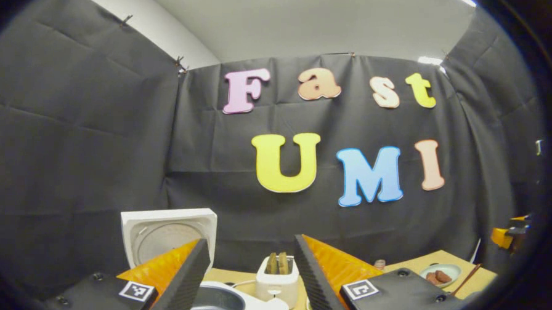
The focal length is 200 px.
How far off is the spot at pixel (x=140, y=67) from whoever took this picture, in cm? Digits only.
87
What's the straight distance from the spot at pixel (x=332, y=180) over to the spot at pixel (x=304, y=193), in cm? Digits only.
16
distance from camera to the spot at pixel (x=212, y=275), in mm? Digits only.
782
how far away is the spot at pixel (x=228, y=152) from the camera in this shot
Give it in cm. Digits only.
105
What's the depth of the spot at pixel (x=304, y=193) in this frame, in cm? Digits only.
94
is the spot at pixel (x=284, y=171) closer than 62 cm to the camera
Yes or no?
No.
